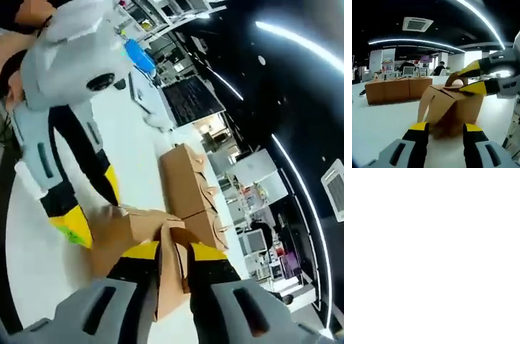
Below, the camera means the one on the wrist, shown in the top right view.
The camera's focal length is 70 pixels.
In terms of depth, which comes first from the camera: the spot at x=454, y=44 or the spot at x=403, y=88?
=> The spot at x=403, y=88, it seems.
Depth order question: does the spot at x=487, y=80 come after the spot at x=389, y=49 going away from the camera?
=> No.
From where this photo was taken, how far away is the spot at x=484, y=102?
=> It's 0.271 m away.
what is distance of the spot at x=411, y=54 to the camera
=> I'd say 5.457 m.
